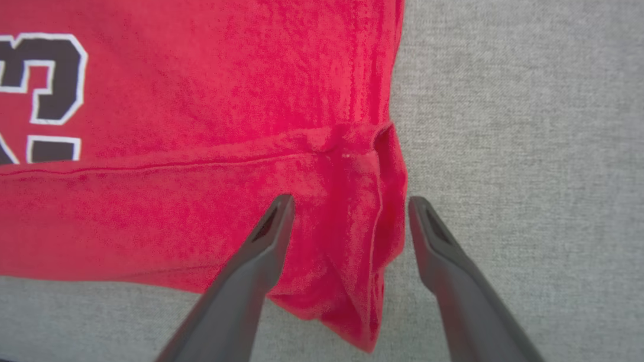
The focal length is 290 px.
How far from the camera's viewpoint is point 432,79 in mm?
119

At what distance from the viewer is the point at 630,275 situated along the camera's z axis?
10.9 cm

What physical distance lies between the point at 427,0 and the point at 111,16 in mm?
142

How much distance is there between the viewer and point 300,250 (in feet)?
0.395

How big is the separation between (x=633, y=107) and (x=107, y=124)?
22.9 centimetres

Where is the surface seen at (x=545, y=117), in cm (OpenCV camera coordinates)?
(9.3, -2.7, 11.3)

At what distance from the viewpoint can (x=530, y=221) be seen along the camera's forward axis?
0.114 meters

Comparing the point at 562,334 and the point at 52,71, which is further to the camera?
the point at 52,71

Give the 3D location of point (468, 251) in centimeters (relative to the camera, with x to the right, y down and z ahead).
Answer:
(6.1, 3.0, 11.8)

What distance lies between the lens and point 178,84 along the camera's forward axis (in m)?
0.128

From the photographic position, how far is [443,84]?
0.118 meters

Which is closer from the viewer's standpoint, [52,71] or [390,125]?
[390,125]

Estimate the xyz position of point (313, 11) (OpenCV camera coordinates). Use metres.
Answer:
(-0.004, -0.072, 0.122)

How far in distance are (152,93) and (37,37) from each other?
71mm

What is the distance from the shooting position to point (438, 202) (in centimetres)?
11.9

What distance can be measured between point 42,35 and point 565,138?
0.242 m

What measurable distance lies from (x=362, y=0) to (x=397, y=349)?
5.88 inches

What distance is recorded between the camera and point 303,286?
11.9 cm

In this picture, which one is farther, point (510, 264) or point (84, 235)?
point (84, 235)

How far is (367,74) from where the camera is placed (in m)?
0.117

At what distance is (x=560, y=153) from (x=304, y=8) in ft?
0.404
